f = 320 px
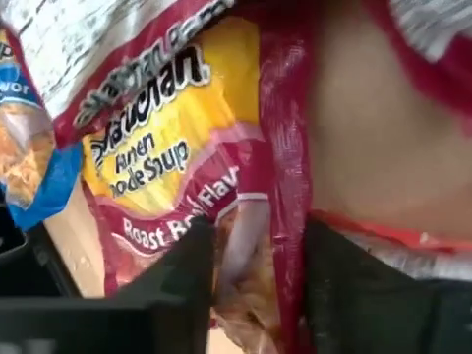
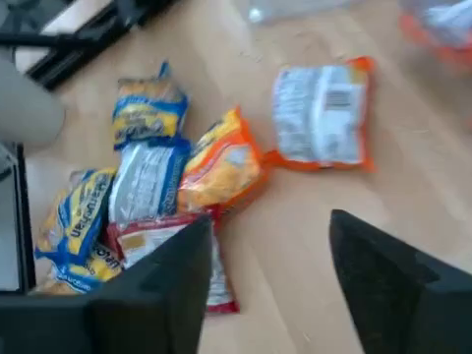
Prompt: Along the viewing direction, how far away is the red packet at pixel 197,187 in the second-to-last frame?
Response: 9.2 cm

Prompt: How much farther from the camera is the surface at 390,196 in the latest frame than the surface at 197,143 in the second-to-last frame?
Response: 22.0 cm

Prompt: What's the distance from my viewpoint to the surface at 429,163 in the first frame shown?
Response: 9.9 cm

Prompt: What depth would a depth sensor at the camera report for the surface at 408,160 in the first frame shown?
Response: 10.1 cm

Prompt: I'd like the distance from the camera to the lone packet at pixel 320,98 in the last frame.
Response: 32.3 cm

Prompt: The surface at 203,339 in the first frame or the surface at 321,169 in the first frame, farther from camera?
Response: The surface at 321,169 in the first frame

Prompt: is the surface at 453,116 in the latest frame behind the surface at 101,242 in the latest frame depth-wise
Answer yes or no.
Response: No

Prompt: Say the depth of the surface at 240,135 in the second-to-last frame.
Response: 8.4 cm

